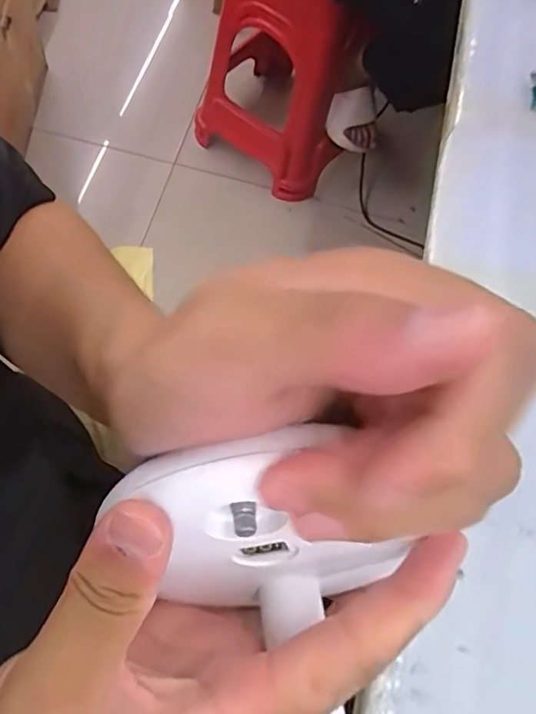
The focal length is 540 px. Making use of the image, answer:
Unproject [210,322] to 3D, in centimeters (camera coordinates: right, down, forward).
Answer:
(-1.3, -0.8, 11.5)

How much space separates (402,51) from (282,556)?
112.4 centimetres

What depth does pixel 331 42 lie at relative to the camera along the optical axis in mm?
1188

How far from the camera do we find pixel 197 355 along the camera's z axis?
0.116 meters

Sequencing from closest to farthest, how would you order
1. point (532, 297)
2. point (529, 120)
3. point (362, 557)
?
1. point (362, 557)
2. point (532, 297)
3. point (529, 120)

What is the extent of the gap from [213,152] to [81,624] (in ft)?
4.890

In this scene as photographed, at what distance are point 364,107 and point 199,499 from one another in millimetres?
1303

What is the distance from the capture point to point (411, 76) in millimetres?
1113

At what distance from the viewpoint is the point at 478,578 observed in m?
0.335

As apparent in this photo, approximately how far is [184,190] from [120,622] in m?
1.543

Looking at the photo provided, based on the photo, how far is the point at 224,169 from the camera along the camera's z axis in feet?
4.785

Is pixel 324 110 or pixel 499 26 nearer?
pixel 499 26

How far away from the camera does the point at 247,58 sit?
5.215 feet

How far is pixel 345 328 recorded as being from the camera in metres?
0.103

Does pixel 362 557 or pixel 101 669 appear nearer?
pixel 101 669

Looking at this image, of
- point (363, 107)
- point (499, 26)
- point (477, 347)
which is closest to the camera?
point (477, 347)

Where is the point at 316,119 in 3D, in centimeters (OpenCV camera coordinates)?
(12.2, -63.9, 146.0)

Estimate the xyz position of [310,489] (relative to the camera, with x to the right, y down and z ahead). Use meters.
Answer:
(0.009, 0.030, 0.123)

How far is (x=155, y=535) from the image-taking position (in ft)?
0.433

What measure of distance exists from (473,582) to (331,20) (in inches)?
41.47

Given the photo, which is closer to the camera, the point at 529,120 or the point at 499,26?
the point at 529,120

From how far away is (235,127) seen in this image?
1.363 meters

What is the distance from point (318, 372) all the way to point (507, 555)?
0.295 metres
